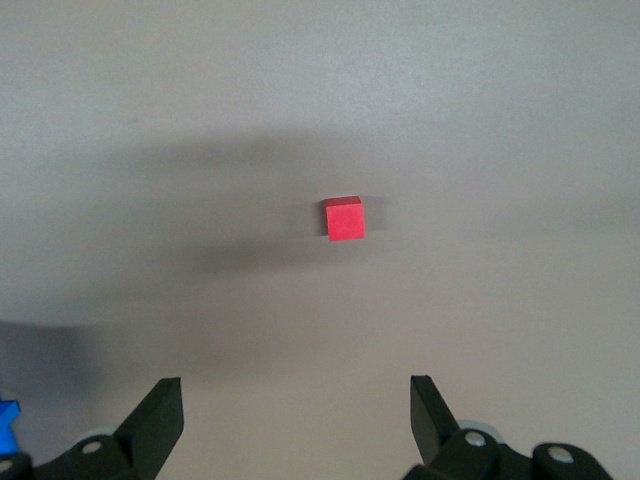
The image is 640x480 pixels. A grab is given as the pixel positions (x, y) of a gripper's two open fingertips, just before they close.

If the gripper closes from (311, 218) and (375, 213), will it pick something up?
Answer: Yes

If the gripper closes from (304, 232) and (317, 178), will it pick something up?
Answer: No

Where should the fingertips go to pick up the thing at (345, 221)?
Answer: [[316, 217], [370, 214]]

